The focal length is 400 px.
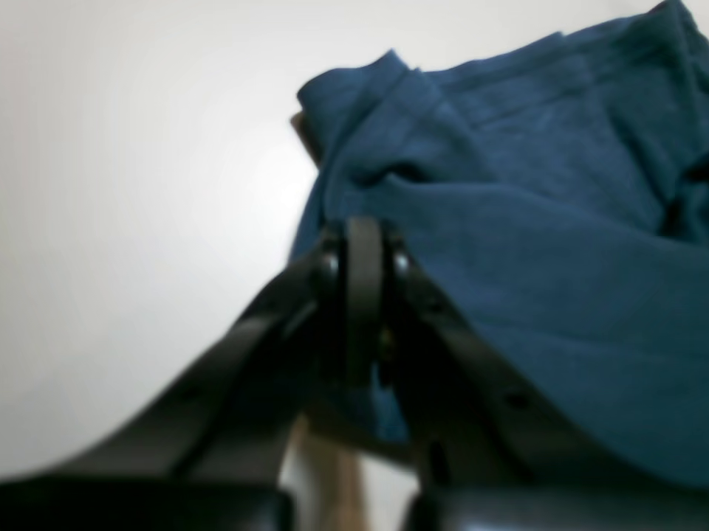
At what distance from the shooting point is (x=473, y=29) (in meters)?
0.203

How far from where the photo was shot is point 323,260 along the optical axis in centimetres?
10.1

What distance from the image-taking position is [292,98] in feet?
0.533

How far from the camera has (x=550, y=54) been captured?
0.191 m

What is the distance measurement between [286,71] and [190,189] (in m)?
0.066

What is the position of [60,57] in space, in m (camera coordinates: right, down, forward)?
(-0.105, -0.075, 0.142)

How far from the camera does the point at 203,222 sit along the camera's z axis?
0.138 metres

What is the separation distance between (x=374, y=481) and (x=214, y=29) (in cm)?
18.0

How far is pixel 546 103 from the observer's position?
7.32 inches

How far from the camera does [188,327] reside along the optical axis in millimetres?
126

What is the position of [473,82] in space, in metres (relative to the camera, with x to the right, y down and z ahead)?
(0.054, -0.083, 0.184)

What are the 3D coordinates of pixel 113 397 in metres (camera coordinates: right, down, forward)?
(-0.070, 0.038, 0.115)

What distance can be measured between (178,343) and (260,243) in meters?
0.042

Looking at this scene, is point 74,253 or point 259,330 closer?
point 259,330

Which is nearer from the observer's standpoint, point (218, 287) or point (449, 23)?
point (218, 287)

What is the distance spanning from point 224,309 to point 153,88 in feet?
0.288

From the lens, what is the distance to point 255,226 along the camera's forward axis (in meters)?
0.142

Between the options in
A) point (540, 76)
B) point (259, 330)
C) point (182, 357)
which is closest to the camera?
point (259, 330)

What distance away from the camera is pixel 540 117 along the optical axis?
0.602 feet

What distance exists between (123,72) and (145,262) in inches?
2.93

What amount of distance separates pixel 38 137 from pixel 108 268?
0.052 metres

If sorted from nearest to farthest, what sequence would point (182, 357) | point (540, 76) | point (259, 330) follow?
point (259, 330), point (182, 357), point (540, 76)

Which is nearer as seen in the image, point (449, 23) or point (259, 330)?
point (259, 330)
